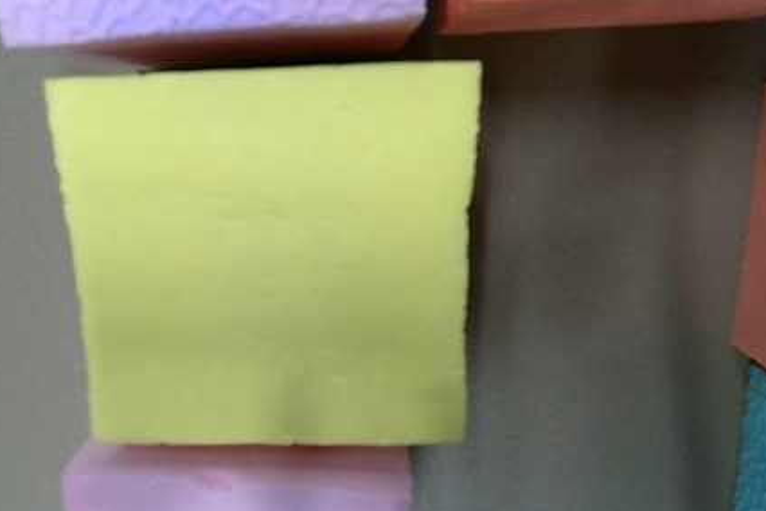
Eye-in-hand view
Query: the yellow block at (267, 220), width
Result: I'd estimate 2.3 in.
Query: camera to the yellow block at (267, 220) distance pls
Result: I'd estimate 4.1 in.
